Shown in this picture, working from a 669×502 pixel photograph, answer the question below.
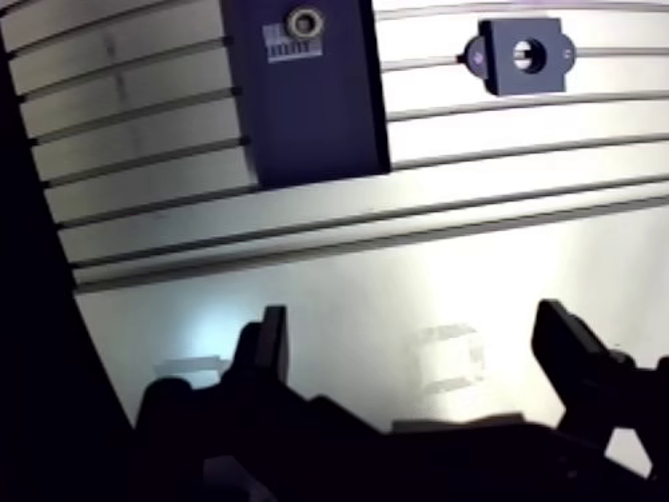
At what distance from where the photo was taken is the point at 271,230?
532 millimetres

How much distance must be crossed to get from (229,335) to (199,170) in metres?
0.190

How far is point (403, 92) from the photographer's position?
47.5 centimetres

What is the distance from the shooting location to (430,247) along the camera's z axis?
1.742ft

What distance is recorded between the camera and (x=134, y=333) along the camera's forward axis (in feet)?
1.835

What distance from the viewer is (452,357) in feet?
1.930

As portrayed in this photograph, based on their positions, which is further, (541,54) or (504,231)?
(504,231)

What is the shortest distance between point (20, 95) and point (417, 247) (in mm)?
458

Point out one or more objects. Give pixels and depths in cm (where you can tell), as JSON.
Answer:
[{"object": "white label", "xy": [291, 50], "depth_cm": 44.8}, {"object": "bearing", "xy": [305, 20]}, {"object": "housing", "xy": [522, 55], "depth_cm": 46.0}]

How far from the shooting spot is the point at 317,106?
0.471 meters

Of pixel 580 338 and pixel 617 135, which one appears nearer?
pixel 580 338

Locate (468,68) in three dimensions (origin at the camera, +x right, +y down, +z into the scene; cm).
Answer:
(13.0, -17.7, 46.4)

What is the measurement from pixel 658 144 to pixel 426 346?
1.203 ft

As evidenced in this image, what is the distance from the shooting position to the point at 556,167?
1.671ft

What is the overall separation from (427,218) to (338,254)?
0.101m

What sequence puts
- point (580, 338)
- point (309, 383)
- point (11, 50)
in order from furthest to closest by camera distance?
point (309, 383), point (11, 50), point (580, 338)

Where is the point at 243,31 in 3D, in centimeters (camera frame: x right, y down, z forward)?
(-8.3, -20.3, 43.8)

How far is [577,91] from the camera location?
474 mm
